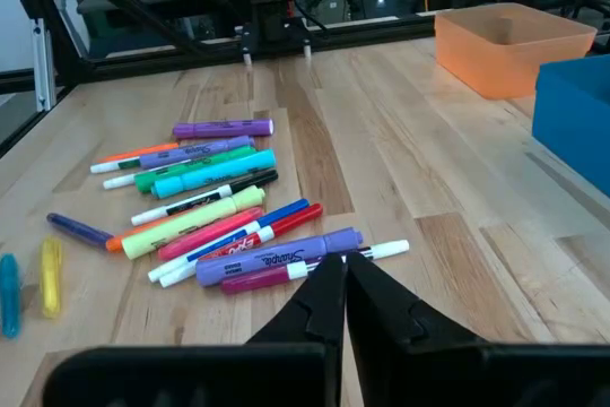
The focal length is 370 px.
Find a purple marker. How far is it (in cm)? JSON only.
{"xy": [311, 248], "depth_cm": 26.9}
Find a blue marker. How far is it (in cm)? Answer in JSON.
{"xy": [175, 270], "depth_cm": 27.3}
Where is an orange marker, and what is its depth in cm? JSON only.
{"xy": [171, 146], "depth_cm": 42.0}
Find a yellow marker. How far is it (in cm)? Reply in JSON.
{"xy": [50, 282], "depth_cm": 27.3}
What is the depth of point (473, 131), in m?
0.40
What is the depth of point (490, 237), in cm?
28.0
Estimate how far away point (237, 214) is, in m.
0.33
